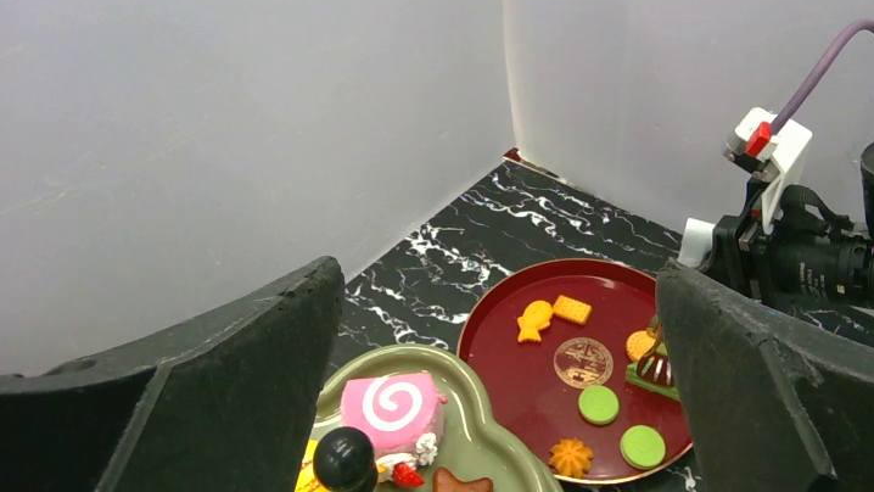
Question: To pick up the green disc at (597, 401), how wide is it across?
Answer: 4.5 cm

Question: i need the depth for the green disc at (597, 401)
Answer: 58.8 cm

